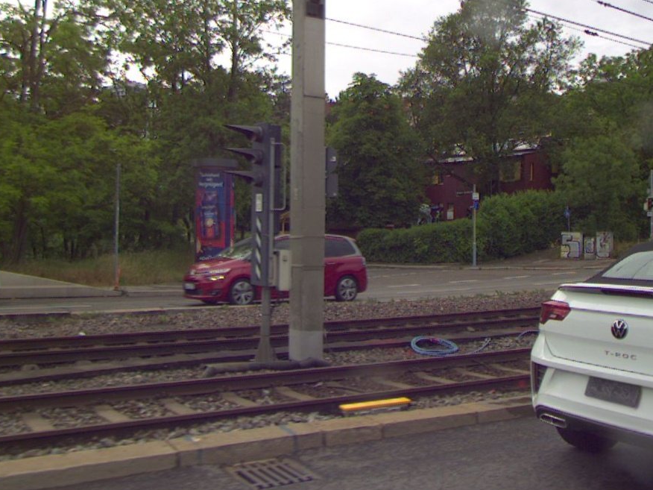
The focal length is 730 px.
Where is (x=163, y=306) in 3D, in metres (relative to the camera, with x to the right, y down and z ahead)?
(-3.68, 1.33, 16.57)

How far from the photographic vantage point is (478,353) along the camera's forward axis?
3.87 meters

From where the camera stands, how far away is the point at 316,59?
31.6 ft

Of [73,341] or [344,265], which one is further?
[344,265]

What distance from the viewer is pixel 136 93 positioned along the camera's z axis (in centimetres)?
3838

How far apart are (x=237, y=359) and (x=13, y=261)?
364 inches

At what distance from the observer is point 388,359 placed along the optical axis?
29.6ft

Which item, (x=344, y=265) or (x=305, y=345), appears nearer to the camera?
(x=305, y=345)

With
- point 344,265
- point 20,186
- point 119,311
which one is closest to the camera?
point 119,311

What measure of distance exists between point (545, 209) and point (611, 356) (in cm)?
4428

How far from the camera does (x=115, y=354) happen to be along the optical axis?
9.60 meters

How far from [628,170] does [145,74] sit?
92.8 ft

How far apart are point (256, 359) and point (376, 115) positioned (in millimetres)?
36868

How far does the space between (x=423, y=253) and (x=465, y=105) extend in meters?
12.2

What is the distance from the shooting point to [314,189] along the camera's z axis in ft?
31.9

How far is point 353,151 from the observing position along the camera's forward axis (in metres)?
45.2

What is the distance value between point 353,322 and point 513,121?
36017 mm

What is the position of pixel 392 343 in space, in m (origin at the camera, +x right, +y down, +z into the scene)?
(0.97, 1.39, 10.88)

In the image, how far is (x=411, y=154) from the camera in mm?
47107

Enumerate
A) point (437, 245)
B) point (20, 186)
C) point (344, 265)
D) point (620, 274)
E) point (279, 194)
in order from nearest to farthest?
point (620, 274), point (279, 194), point (344, 265), point (20, 186), point (437, 245)

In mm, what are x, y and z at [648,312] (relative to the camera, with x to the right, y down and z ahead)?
(1478, 300, 3393)

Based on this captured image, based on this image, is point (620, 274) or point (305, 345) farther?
point (305, 345)

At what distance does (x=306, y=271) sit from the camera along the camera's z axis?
9.66 meters
